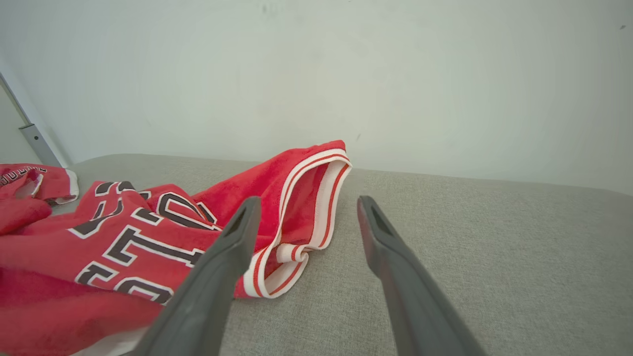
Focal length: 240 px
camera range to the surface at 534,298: 175 mm
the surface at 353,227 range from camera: 250 mm
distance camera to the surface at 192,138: 618 mm
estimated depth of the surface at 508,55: 364 mm
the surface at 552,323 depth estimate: 159 mm
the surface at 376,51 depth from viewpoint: 413 mm
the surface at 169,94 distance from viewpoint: 571 mm
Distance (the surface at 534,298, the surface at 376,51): 394 mm
